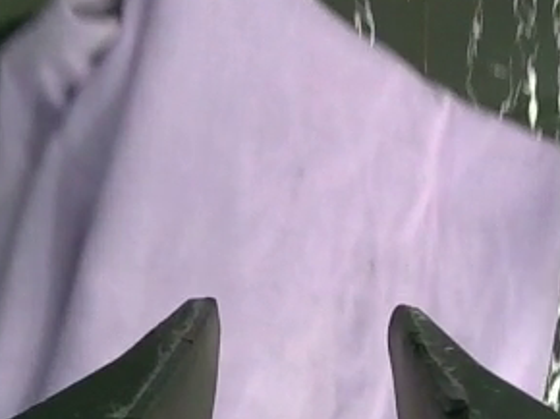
- camera distance: the spot at pixel (x=138, y=22) less than the spot at pixel (x=423, y=290)? (yes/no)
- Yes
- What's the distance to the spot at pixel (x=458, y=163) from the camera position?
- 31.5 cm
- How much further from the lens than the spot at pixel (x=122, y=159) is the spot at pixel (x=414, y=176)?
- 8.5 cm
- What's the distance between the spot at pixel (x=423, y=290) and the spot at pixel (x=356, y=211)?
- 4.8 cm
- Find the distance between the spot at pixel (x=346, y=346) and the camera.
- 26.9 cm
- The spot at pixel (x=356, y=211) — depth?
- 27.4 cm
- What is the Euclidean distance between the spot at pixel (x=458, y=163) and the spot at pixel (x=346, y=346)?
- 9.7 cm
- Find the distance between the spot at pixel (x=122, y=159) and the spot at pixel (x=138, y=22).
- 4.0 cm
